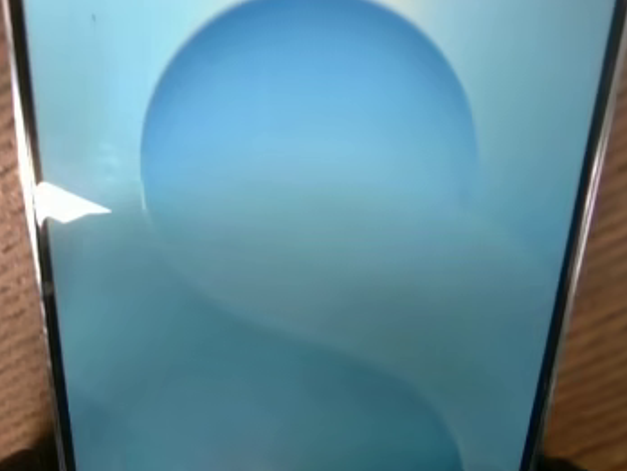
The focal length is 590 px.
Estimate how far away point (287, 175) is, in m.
0.07
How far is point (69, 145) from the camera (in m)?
0.07
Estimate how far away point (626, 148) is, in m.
0.08
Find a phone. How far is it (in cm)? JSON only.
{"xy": [312, 118], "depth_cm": 6.8}
